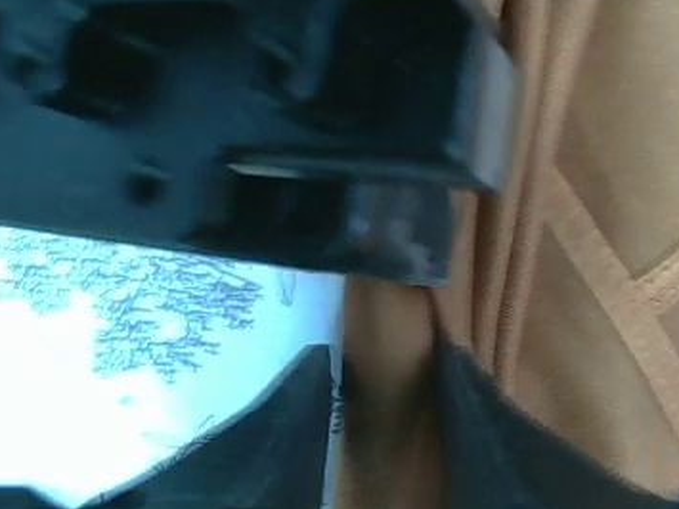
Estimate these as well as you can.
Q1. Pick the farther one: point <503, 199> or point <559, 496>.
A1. point <503, 199>

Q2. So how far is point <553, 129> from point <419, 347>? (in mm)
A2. 52mm

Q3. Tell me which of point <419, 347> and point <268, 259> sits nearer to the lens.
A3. point <268, 259>

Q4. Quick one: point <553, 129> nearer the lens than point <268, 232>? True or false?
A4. false

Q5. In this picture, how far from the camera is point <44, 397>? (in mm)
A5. 170mm

